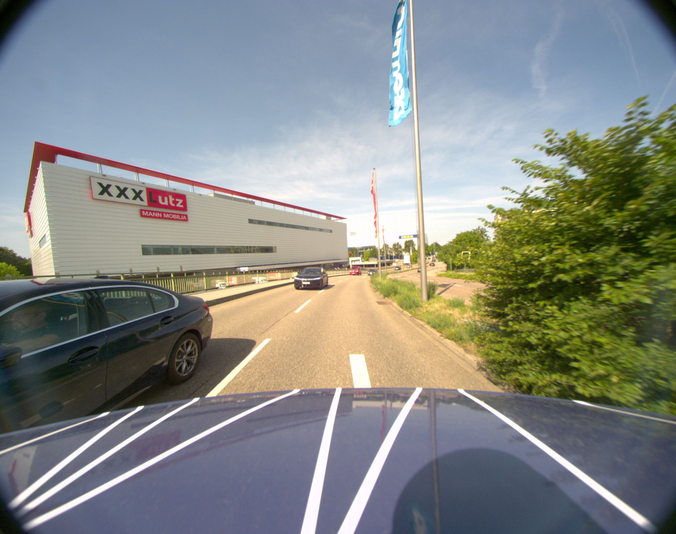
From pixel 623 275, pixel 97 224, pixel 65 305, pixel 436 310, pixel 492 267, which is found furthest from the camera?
pixel 97 224

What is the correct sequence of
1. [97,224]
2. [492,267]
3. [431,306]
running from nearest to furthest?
1. [492,267]
2. [431,306]
3. [97,224]

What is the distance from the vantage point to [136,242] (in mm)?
53728

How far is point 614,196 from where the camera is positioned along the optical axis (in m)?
1.98

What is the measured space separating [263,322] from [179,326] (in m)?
3.98

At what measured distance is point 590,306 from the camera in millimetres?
2164

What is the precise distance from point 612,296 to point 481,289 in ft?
3.80

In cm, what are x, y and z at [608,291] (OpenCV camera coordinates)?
(212, 17, 187)

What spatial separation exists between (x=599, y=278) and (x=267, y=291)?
15.1 m

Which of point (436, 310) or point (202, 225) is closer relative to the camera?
point (436, 310)

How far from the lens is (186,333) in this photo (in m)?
3.25

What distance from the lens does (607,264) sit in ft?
6.47

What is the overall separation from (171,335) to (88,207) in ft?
217

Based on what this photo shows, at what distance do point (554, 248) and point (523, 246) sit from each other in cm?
23

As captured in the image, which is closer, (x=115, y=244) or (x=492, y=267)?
(x=492, y=267)

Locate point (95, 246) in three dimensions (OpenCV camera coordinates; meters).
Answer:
(-49.14, -4.75, 47.80)

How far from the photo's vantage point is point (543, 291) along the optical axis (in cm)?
228

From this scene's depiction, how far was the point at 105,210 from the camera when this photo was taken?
4932 centimetres

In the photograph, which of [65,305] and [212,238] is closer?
[65,305]

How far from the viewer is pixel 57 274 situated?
142 ft

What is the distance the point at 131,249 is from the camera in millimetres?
52923

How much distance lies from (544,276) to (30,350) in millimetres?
4477

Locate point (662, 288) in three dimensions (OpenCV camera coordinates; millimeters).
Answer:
(2254, 129, 1659)
